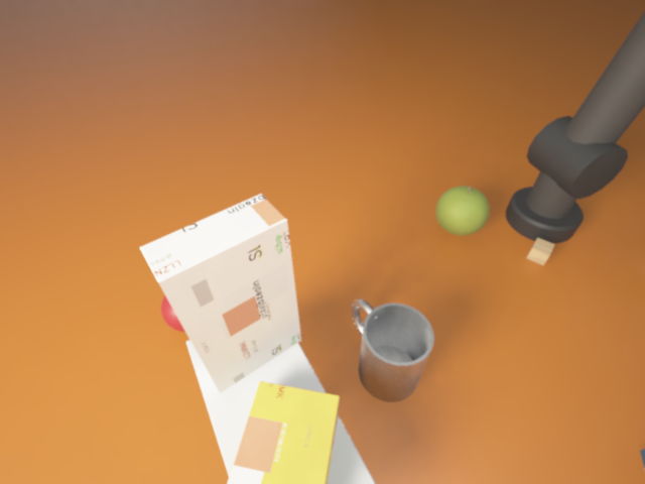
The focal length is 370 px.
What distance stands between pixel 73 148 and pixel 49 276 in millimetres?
359

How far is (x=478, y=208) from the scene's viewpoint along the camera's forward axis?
1.739 ft

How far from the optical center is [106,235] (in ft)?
1.95

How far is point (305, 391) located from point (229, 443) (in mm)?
79

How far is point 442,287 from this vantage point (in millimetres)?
512

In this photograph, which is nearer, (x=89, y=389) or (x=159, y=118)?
(x=89, y=389)

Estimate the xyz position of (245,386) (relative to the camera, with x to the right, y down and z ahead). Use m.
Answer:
(-0.073, 0.136, 0.352)

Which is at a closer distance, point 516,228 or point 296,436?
point 296,436

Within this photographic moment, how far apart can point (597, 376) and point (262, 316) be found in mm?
388

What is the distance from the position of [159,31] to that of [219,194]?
37.44 inches

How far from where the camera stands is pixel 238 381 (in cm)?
35.6

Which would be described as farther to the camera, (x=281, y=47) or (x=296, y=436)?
(x=281, y=47)

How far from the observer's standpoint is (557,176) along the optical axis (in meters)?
0.50

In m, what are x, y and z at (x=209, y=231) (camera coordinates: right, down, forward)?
(-0.077, -0.007, 0.253)

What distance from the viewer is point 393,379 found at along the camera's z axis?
366 millimetres

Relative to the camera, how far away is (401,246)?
0.57m

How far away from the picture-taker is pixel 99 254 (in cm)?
56.7
